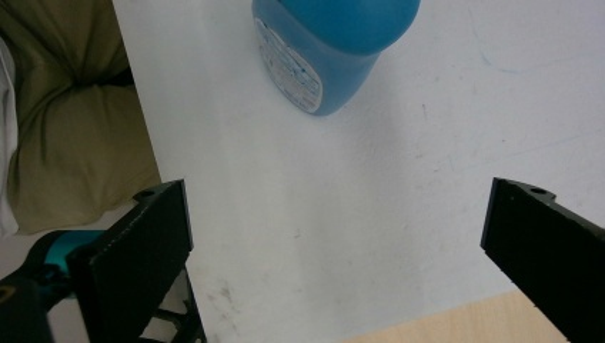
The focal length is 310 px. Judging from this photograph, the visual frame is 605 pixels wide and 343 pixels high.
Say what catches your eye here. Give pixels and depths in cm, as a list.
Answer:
- bottle [328, 49]: 11.7 cm

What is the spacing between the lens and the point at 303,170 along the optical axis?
0.883 feet

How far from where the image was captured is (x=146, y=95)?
0.850 ft

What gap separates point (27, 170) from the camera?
334mm

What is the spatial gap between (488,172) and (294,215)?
180 mm

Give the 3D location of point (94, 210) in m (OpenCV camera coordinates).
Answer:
(-0.249, 0.048, 0.370)

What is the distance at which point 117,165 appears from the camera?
363mm

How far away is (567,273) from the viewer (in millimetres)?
69

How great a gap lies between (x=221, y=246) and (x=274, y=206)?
5.7cm

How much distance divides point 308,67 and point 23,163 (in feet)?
1.165

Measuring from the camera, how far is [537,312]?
0.957ft

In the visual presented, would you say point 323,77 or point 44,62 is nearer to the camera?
point 323,77

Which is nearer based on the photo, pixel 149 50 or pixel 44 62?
pixel 149 50

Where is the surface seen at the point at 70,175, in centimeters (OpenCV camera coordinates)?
(-26.0, 0.5, 34.6)

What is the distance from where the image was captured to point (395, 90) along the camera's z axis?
0.894 feet

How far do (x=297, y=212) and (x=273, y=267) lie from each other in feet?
0.173

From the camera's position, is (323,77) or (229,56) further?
(229,56)

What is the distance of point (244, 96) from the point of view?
264 millimetres
